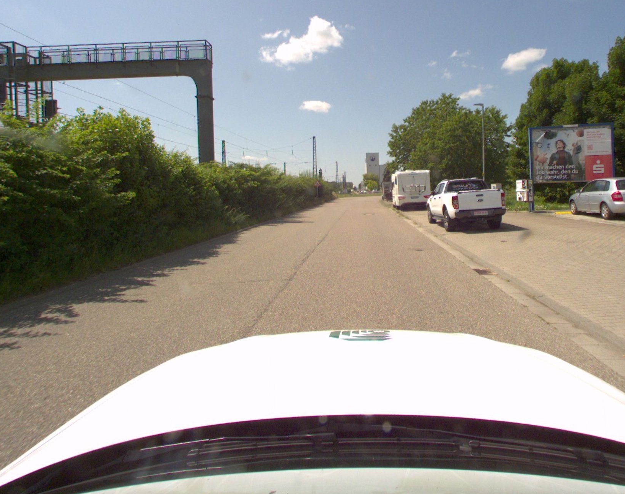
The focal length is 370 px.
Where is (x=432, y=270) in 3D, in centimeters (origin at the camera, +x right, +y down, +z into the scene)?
(227, 44, 688)

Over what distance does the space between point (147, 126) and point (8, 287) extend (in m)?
5.21

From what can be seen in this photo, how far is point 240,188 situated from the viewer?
56.9ft

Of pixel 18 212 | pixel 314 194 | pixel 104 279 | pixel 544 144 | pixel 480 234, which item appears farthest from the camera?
pixel 314 194

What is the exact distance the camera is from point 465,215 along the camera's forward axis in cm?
1151

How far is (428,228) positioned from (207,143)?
12.6m

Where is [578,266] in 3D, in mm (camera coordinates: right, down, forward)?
(4741, 364, 6209)

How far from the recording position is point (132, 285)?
6.75m

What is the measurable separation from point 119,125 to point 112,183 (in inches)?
84.4

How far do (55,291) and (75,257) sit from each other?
3.55ft

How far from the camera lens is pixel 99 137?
27.3 ft

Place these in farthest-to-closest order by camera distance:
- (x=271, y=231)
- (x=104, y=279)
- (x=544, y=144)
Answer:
1. (x=544, y=144)
2. (x=271, y=231)
3. (x=104, y=279)

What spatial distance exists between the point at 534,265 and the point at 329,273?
12.5 ft

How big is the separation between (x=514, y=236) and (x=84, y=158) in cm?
1085

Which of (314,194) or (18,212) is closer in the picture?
(18,212)

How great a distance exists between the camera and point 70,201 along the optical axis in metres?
6.99

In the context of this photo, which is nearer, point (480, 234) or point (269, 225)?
point (480, 234)

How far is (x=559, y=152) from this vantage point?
16.6m

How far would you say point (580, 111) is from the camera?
18.3 m

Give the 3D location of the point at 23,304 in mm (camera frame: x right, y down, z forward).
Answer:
(-3867, 711, 5723)

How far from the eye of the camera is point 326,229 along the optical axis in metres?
14.7

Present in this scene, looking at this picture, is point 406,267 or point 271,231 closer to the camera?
point 406,267

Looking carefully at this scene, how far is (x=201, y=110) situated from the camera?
64.4 feet
